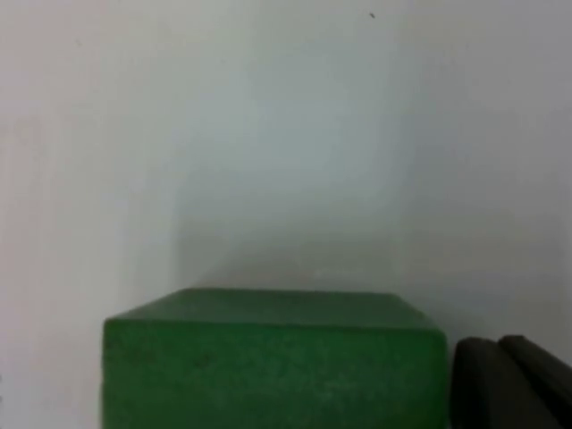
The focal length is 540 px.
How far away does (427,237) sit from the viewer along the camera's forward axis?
135mm

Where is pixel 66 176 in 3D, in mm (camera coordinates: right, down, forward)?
(-57, -14, 143)

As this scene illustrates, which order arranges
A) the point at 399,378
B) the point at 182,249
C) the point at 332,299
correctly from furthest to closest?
1. the point at 182,249
2. the point at 332,299
3. the point at 399,378

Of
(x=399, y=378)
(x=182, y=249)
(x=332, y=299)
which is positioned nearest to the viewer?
(x=399, y=378)

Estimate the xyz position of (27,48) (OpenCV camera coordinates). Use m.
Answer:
(-0.068, -0.048, 0.145)

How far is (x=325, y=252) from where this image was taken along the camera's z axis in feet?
0.45

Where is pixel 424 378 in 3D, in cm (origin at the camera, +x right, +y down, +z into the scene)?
(2.1, 2.3, 8.4)

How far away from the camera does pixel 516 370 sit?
101 mm

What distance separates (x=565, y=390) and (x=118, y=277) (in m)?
0.10

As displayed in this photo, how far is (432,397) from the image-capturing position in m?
0.08

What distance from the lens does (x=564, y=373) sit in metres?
0.10

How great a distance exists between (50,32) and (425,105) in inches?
3.92

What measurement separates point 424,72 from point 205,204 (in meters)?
0.06

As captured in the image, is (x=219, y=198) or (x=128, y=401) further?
(x=219, y=198)

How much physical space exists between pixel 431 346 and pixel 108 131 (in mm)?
100

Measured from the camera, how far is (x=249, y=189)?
0.14 m

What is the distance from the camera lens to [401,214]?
13.6cm

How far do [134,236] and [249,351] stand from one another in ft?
0.22

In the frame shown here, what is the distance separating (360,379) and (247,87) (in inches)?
3.34

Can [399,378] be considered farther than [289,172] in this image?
No

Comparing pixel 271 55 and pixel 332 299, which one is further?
pixel 271 55

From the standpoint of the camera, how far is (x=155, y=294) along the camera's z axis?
13.9 centimetres

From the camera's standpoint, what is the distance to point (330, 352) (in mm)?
85
